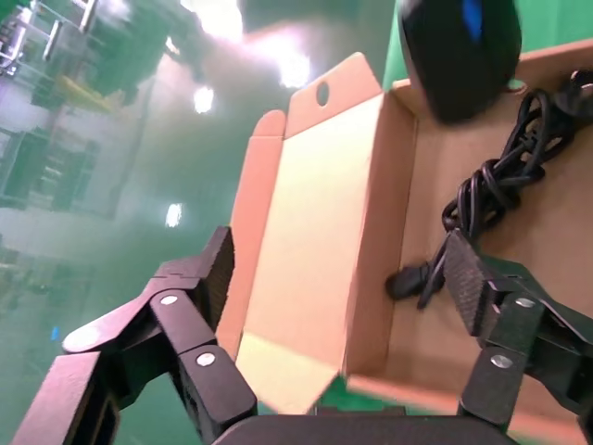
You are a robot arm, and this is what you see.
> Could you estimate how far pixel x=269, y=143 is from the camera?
About 50.9 cm
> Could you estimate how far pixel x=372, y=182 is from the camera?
About 32.9 cm
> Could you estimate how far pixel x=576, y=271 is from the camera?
About 25.3 cm
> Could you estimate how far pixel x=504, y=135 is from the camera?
About 30.4 cm
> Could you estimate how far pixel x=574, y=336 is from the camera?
About 9.9 cm
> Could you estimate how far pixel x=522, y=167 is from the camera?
About 27.5 cm
